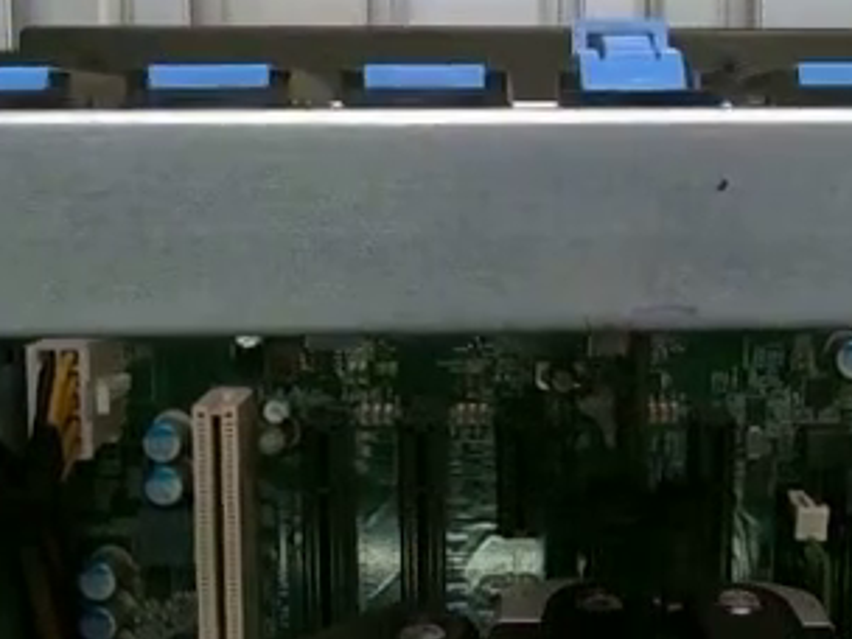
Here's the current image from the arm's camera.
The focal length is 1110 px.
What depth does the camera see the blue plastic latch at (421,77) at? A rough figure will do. 4 inches
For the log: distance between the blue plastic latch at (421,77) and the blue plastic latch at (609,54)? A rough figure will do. 1 inch
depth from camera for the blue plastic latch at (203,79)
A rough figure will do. 4 inches
